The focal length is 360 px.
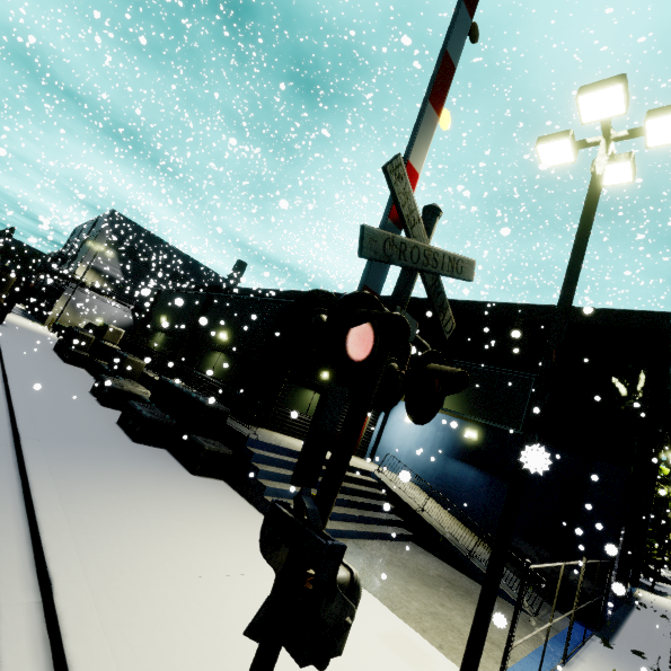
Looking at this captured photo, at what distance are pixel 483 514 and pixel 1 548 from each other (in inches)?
602

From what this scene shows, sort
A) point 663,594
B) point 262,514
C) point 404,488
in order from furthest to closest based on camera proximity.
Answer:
1. point 663,594
2. point 404,488
3. point 262,514

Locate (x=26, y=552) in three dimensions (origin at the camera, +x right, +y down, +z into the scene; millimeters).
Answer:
(-3976, 2785, 4665)

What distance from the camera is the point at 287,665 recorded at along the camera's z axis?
169 inches

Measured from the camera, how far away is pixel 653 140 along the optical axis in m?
6.66

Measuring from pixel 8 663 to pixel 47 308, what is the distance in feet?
171

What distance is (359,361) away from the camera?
111 inches

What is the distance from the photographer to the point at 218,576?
5521 mm

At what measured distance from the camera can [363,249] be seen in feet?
9.30

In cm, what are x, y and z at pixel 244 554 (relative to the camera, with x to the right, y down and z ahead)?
(-165, 395, 658)

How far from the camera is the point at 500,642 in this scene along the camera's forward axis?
7671 mm

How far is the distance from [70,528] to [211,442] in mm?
5320

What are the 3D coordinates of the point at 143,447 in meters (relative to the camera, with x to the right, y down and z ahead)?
(-5.56, 3.23, 10.49)

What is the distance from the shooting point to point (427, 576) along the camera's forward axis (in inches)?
388

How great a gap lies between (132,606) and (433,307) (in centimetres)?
484

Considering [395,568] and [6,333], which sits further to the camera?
[6,333]

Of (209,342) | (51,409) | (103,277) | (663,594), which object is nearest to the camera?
(51,409)

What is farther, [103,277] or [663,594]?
[103,277]

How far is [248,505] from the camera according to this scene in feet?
30.2

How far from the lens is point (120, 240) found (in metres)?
42.3

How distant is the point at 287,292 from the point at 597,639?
2473 centimetres

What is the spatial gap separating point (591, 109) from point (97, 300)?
156ft

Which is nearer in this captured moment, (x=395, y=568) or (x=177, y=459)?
(x=395, y=568)
